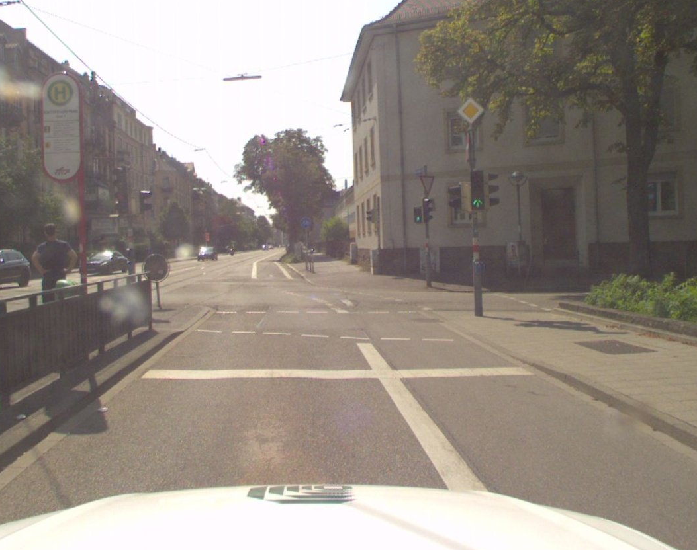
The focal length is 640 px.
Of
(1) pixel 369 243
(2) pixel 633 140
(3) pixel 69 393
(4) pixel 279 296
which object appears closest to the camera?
(3) pixel 69 393

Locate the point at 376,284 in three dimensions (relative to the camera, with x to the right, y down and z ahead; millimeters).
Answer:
(926, 319, 23843)

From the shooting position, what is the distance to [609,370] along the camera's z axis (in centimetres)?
748

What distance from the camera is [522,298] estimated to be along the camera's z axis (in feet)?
55.5

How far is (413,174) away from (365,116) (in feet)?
21.6

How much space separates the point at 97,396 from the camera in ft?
21.0

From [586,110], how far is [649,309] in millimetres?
11452

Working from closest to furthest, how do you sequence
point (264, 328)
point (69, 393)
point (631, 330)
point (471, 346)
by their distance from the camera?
point (69, 393) < point (471, 346) < point (631, 330) < point (264, 328)

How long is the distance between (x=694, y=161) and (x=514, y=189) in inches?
236

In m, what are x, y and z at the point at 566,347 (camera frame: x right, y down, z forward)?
(3.03, 0.99, 9.43)

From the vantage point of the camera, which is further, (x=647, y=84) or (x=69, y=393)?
(x=647, y=84)

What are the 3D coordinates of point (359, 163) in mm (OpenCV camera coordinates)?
(456, -6097, 35394)

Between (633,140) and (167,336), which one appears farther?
(633,140)

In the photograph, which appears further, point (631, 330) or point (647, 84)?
point (647, 84)

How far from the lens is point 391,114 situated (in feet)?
88.1

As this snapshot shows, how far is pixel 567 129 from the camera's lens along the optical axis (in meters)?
24.7

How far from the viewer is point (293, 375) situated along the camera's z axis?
7.49m

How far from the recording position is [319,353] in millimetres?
9259

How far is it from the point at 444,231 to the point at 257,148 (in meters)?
43.2

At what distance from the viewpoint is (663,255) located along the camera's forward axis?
2367cm

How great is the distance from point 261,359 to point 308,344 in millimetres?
1578

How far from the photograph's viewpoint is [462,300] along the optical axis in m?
16.7

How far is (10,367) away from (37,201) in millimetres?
37820
